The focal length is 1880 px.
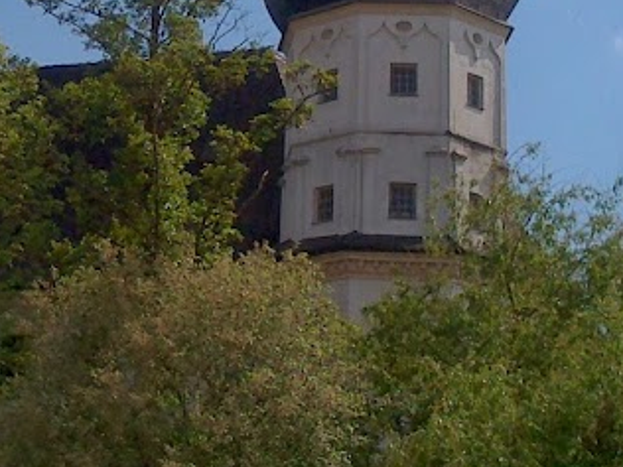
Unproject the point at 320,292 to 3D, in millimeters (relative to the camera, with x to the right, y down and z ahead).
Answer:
(86, 624, 20116)

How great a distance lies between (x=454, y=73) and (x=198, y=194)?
8.94m

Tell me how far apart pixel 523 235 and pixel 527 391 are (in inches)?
144

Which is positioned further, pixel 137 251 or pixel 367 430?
pixel 137 251

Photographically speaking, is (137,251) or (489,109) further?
(489,109)

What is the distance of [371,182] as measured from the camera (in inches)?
1338

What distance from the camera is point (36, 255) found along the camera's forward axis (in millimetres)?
28238

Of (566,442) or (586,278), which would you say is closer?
(566,442)

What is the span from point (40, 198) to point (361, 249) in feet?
21.4

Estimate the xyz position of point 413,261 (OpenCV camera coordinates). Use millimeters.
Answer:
(1707, 464, 32612)

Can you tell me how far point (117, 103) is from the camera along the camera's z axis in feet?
79.4

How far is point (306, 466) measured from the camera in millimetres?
17620

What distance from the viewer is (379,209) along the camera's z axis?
111ft

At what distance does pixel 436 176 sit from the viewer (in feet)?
111

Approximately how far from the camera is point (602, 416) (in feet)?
55.7

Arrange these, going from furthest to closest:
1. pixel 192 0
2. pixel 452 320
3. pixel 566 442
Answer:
pixel 192 0
pixel 452 320
pixel 566 442

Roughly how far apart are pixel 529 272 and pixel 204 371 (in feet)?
13.8

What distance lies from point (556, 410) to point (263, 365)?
9.38 ft

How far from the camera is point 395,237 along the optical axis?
33.3 m

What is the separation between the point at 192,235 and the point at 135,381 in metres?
5.25

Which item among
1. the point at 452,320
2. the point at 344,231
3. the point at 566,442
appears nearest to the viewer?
the point at 566,442

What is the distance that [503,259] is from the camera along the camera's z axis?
2078cm

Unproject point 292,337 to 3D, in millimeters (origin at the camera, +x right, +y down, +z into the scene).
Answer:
(-186, 1003, 18248)
